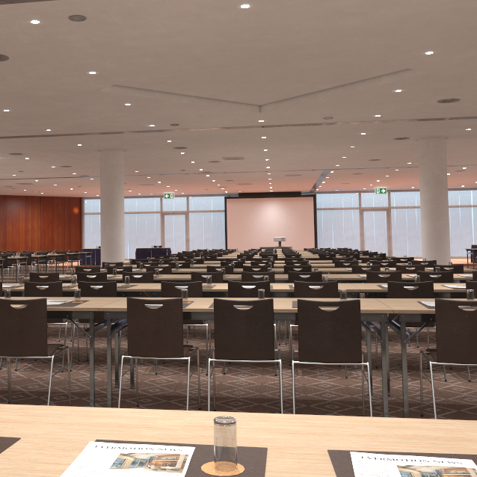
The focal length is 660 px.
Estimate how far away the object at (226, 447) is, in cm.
157.4
